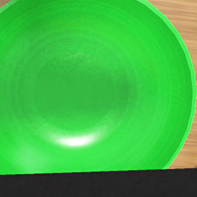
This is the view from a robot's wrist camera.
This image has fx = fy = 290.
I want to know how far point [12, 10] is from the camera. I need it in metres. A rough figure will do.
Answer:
0.22 metres.
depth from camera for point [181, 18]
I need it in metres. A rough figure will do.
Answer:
0.29 metres.
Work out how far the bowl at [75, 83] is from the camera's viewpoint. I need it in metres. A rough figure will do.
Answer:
0.29 metres.
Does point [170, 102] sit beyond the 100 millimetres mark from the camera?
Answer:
Yes.
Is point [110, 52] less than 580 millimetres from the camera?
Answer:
Yes.
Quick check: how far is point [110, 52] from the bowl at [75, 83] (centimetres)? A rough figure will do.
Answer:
4 centimetres.
